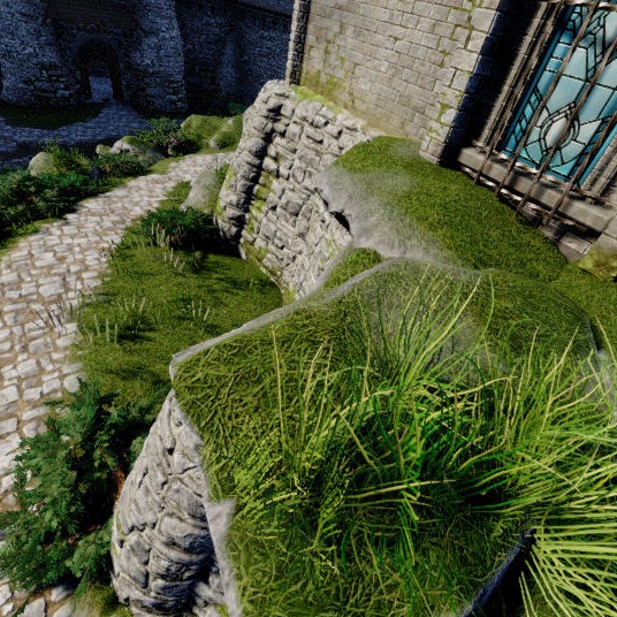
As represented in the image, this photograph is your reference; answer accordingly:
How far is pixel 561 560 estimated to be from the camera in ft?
6.62

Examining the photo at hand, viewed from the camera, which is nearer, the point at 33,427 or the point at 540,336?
the point at 540,336

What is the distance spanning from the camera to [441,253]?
4172mm

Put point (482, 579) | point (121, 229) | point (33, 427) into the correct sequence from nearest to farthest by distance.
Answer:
point (482, 579) → point (33, 427) → point (121, 229)

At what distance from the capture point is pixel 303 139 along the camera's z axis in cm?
829

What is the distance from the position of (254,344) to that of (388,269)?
1660mm

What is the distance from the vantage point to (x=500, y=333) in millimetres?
3155

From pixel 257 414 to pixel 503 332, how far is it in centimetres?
228

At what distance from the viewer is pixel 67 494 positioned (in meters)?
4.66

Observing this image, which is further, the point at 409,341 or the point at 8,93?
the point at 8,93

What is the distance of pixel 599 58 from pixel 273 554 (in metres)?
6.14

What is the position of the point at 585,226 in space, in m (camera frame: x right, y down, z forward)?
(3.75, -1.12, 4.84)

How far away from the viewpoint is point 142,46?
1058 inches

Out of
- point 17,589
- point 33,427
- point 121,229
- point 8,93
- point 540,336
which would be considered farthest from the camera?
point 8,93

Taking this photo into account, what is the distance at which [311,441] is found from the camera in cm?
196

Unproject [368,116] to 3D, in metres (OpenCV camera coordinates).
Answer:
(1.23, -3.90, 7.29)

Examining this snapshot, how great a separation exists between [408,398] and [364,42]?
7297 millimetres

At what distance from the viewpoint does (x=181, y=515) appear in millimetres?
3290

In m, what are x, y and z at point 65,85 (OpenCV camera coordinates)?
(-17.21, -15.82, 25.89)

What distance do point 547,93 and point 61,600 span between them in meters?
8.66

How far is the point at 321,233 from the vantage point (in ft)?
25.9

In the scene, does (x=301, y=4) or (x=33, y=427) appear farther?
(x=301, y=4)

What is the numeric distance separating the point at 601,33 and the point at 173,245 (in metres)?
9.64
